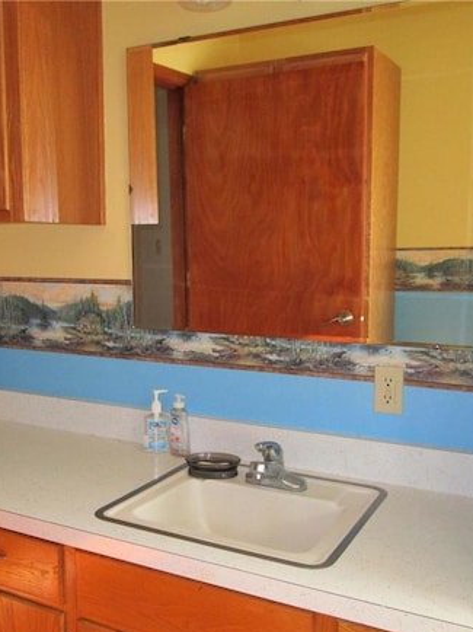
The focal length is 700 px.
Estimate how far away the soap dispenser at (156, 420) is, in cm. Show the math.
Edge pixels: (157, 388), (156, 451)
True size ~ 17.9 cm
Apparent size = sqrt((157 - 156)**2 + (451 - 388)**2) = 63 px
Depth = focal length * true size / apparent size = 700 * 17.9 / 63 = 198.9 cm
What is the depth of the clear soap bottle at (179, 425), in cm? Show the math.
Edge pixels: (179, 393), (179, 456)
True size ~ 17.5 cm
Apparent size = 456 - 393 = 63 px
Depth = focal length * true size / apparent size = 700 * 17.5 / 63 = 194.4 cm
